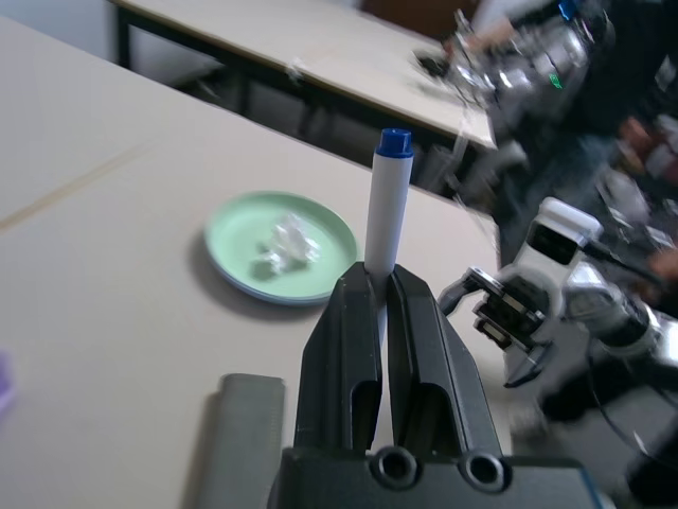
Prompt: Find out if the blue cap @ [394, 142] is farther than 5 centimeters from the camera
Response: Yes

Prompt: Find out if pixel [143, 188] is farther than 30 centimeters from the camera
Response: Yes

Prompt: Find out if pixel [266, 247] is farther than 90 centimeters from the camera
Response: No

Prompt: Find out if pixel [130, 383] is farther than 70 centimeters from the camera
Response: No

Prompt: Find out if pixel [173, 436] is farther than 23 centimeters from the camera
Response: Yes

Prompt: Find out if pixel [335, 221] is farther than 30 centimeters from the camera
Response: Yes

